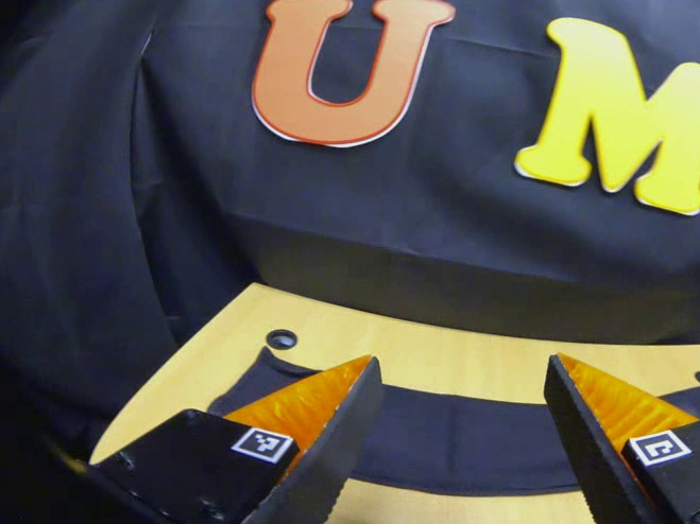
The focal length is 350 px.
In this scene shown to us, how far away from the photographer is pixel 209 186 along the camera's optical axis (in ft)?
1.832

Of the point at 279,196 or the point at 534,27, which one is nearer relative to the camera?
the point at 534,27

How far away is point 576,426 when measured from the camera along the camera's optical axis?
0.084 m

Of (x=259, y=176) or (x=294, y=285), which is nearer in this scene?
(x=259, y=176)

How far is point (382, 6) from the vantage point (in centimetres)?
35.1

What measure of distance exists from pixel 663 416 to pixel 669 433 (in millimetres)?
19

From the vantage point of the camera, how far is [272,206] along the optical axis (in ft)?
1.750

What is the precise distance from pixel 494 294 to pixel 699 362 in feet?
1.740

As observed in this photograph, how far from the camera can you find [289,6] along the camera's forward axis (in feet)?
1.284

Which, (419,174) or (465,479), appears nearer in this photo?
(465,479)

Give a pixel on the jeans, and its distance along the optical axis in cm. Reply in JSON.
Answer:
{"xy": [455, 446], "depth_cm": 35.1}

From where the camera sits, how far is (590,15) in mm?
253

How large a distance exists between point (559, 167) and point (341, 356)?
0.447 metres

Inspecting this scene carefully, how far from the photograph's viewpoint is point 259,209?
1.783 ft

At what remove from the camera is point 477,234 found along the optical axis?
17.62 inches

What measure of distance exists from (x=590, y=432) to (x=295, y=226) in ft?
1.650

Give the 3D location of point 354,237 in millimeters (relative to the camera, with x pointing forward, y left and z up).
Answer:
(510, -6, 42)

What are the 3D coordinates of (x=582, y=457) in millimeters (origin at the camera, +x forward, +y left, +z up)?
(73, -64, -76)
